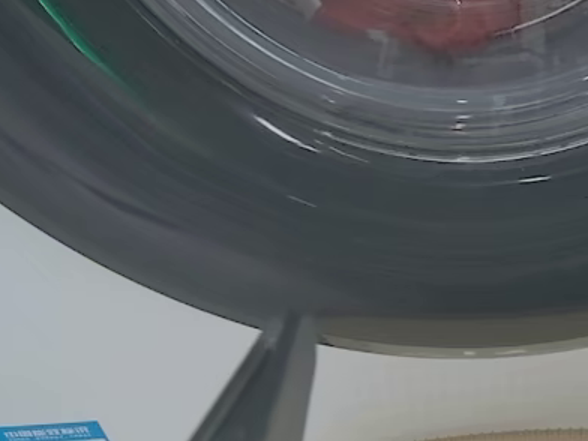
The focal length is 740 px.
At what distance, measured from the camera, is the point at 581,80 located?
29.0cm

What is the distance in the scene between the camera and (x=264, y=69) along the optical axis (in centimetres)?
29.6

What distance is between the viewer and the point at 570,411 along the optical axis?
1.346ft

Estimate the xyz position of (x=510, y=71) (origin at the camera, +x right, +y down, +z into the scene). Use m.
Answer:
(0.096, -0.066, 0.309)

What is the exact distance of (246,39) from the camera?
0.967 ft

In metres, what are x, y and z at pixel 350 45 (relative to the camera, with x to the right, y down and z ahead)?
(0.026, -0.078, 0.327)

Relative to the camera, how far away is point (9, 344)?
15.42 inches

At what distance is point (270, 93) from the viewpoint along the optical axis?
296mm

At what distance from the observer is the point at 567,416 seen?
41.2cm

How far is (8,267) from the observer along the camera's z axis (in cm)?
35.5

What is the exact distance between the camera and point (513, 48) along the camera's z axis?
1.051 feet
